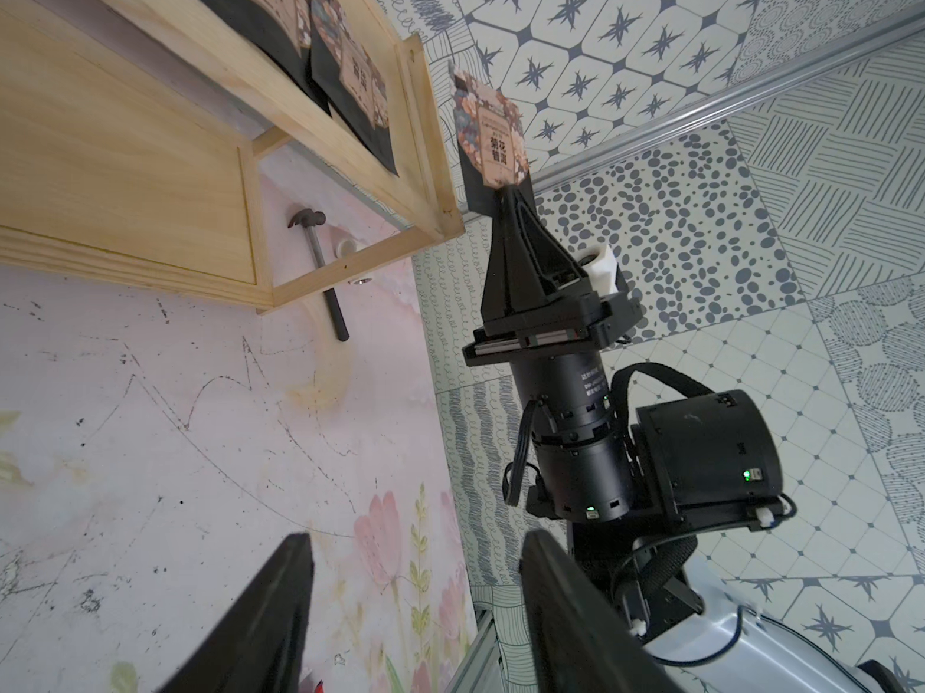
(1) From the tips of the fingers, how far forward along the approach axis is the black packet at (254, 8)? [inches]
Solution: 5.3 inches
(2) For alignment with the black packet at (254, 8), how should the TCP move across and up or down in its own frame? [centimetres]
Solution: left: 6.6 centimetres, up: 12.4 centimetres
